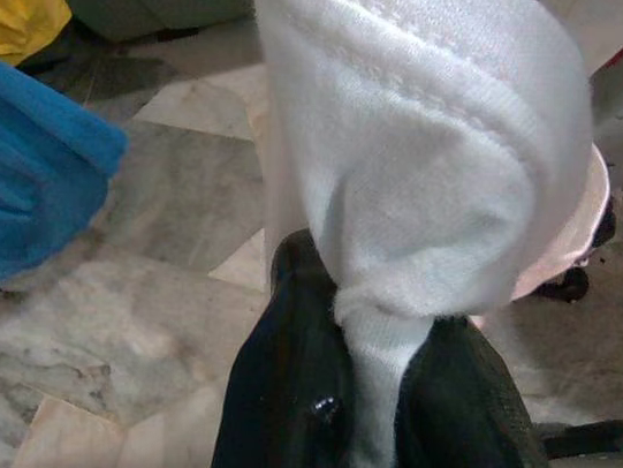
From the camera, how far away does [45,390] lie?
0.895m

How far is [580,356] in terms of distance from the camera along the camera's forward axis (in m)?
0.708

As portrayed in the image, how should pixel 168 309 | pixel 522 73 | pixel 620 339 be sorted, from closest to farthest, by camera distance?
pixel 522 73 → pixel 620 339 → pixel 168 309

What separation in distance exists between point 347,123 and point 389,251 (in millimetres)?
18

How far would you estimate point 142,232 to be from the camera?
3.158 ft

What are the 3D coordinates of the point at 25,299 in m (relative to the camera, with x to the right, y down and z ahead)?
(-0.599, 0.136, 0.974)

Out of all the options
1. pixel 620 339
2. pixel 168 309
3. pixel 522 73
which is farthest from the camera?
pixel 168 309

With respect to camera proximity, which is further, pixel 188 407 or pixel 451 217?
pixel 188 407

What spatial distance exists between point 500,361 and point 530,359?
0.753 m

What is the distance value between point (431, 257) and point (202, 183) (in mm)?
950

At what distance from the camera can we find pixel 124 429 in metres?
0.833

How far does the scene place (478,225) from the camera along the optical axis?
0.186 feet

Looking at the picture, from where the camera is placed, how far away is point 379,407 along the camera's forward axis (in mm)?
61

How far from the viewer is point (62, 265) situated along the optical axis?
3.216 ft

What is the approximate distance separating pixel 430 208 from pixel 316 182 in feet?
0.055

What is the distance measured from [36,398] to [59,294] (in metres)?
0.201

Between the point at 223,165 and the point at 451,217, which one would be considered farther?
the point at 223,165

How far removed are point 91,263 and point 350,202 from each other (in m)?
1.016

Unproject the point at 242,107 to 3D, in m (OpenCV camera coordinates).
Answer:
(-0.152, -0.278, 1.017)

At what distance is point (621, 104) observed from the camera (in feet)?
0.973

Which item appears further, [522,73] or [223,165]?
[223,165]

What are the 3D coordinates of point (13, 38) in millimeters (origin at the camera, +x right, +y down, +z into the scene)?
(-537, -352, 829)

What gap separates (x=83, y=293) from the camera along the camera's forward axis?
94.6 centimetres
